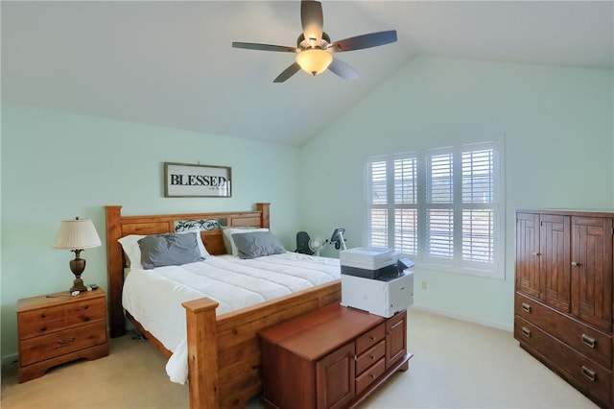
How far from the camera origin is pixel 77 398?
7.27 ft

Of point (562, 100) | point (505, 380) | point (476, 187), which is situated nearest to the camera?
point (505, 380)

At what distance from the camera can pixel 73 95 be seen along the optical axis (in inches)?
114

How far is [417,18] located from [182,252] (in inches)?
131

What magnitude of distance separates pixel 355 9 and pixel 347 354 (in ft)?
9.45

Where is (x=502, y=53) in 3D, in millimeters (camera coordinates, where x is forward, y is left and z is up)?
(2980, -1933, 1496)

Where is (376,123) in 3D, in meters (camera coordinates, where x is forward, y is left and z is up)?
(4.35, -1.01, 1.17)

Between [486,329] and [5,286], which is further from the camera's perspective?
[486,329]

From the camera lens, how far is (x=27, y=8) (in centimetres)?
207

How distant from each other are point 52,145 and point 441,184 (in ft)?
14.2

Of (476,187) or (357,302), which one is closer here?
(357,302)

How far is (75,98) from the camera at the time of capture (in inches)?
116

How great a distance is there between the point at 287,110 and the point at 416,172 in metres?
1.94

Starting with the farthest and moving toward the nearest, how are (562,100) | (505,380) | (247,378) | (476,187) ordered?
(476,187), (562,100), (505,380), (247,378)

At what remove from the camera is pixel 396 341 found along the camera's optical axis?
2467mm

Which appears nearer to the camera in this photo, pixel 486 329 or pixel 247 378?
pixel 247 378

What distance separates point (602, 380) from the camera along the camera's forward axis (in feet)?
6.83

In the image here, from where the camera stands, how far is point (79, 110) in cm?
310

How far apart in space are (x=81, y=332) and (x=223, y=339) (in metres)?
1.74

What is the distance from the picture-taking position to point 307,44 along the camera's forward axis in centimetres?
212

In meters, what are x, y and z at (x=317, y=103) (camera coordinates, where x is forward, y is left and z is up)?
(4.22, -0.14, 1.42)

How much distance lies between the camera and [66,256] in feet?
10.1

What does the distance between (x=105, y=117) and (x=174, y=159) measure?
2.75 feet
